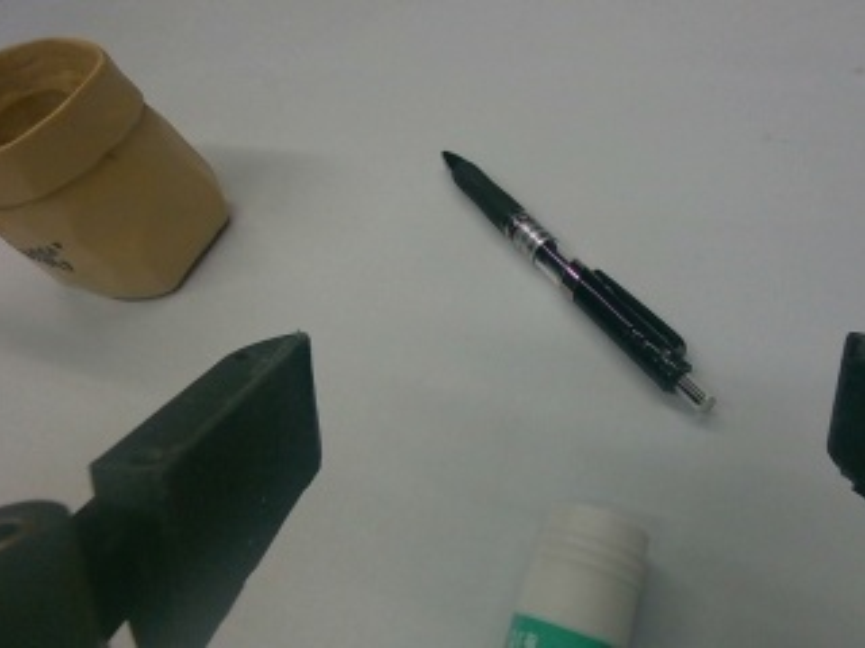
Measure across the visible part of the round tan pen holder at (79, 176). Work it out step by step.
Physical size ≈ 7.0 cm
Opposite edges: (13, 244), (140, 89)
Size in the image = √((140 - 13)² + (244 - 89)²) = 200 px
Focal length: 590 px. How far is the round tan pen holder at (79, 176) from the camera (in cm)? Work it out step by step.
Distance from the camera = focal length × physical size / size in the image = 590 × 7.0 / 200 = 20.6 cm
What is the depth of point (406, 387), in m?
0.188
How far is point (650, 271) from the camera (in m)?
0.193
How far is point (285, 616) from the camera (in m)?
0.155
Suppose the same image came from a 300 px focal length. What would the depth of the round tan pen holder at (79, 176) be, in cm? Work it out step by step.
Distance from the camera = focal length × physical size / size in the image = 300 × 7.0 / 200 = 10.5 cm
